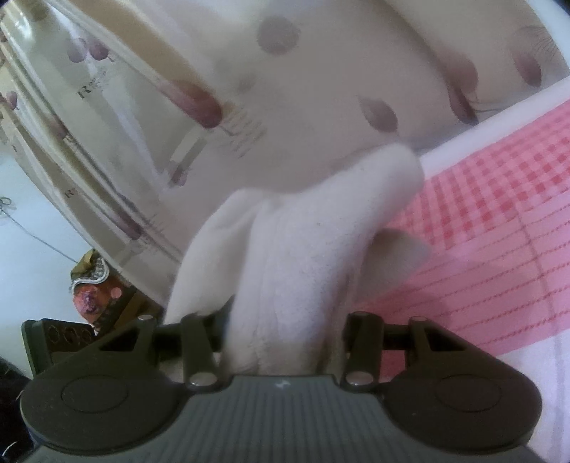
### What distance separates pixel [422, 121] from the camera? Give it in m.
Estimated at 0.398 meters.

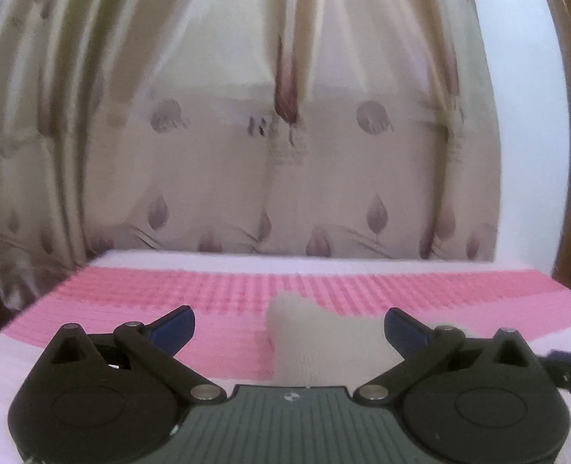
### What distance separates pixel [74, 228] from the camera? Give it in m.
Estimated at 0.563 meters.

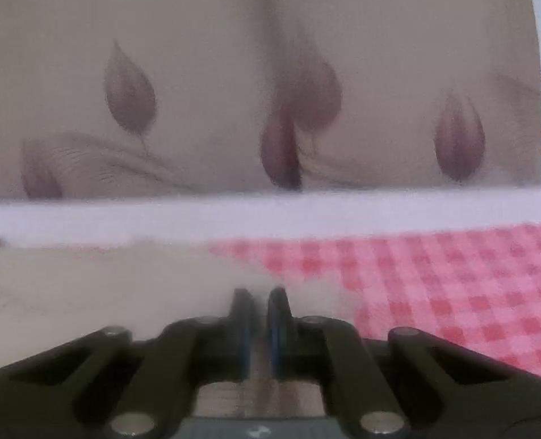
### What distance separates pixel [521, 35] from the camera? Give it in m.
Estimated at 0.305 meters.

